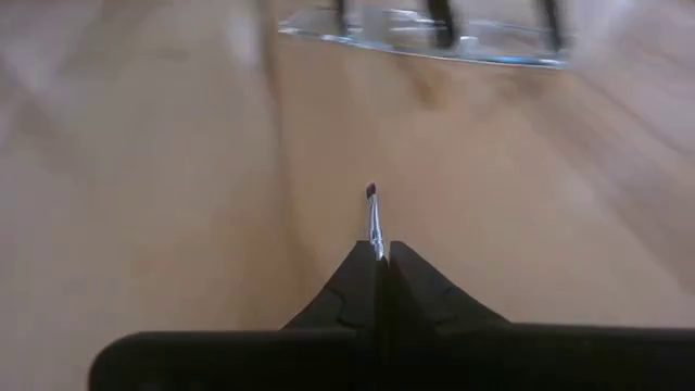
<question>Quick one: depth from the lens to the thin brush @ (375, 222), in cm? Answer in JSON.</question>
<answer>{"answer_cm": 13.0}</answer>
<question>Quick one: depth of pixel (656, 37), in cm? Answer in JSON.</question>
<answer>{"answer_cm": 22.6}</answer>
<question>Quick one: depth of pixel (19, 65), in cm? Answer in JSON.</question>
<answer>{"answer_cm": 23.0}</answer>
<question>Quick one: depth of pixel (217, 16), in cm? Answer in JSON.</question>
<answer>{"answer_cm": 27.7}</answer>
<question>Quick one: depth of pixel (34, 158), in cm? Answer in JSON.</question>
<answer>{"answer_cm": 16.3}</answer>
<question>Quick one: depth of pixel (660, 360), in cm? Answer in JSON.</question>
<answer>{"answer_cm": 3.6}</answer>
